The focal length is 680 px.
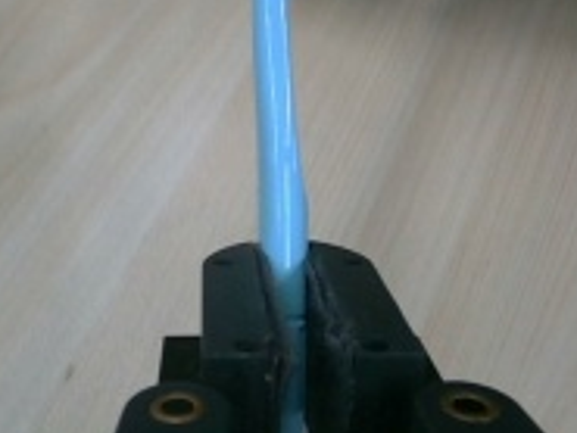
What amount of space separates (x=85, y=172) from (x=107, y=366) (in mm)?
65

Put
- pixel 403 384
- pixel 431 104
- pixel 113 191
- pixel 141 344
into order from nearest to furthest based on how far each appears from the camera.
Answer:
pixel 403 384, pixel 141 344, pixel 113 191, pixel 431 104

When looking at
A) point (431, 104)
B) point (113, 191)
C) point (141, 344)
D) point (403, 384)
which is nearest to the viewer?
point (403, 384)

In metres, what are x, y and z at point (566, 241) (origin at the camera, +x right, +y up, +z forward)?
(0.084, -0.008, 0.215)

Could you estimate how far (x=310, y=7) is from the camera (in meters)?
0.257

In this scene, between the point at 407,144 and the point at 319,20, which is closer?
the point at 407,144

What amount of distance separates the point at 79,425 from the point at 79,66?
12.5 centimetres

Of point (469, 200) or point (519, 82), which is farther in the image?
point (519, 82)

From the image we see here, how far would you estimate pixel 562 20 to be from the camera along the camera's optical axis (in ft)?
0.871

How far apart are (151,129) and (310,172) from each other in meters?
0.054

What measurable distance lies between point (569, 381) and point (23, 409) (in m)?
0.149

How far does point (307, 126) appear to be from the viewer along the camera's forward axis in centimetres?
22.9

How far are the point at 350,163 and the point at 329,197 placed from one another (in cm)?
1.5

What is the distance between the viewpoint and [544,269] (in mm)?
209

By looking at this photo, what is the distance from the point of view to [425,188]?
0.220m

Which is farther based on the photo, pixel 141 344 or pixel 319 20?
pixel 319 20

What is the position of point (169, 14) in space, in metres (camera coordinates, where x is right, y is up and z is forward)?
(-0.044, 0.074, 0.250)

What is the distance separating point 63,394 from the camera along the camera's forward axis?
0.175 metres

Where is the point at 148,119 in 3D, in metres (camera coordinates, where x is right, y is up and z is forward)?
(-0.047, 0.032, 0.224)

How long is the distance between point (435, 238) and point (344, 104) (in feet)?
0.187

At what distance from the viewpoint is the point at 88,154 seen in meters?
0.215

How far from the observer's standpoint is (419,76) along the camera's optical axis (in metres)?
0.245

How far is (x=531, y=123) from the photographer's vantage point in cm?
23.8
